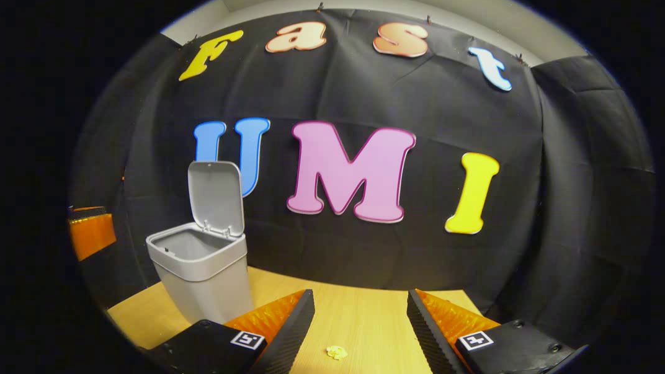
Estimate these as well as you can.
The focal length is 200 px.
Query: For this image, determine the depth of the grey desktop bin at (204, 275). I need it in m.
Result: around 0.257 m
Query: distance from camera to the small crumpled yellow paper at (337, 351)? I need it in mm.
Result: around 317 mm
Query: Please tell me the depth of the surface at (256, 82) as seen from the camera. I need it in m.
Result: around 0.590 m
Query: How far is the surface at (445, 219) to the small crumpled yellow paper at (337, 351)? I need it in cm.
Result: around 54.1 cm
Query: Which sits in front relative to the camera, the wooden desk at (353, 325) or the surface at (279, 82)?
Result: the wooden desk at (353, 325)
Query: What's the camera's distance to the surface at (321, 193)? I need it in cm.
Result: around 58.5 cm
